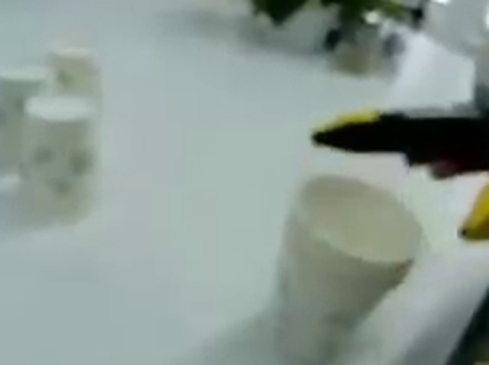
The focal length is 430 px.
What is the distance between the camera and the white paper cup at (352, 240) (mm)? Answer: 200mm
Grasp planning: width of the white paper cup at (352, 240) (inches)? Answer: 2.3in
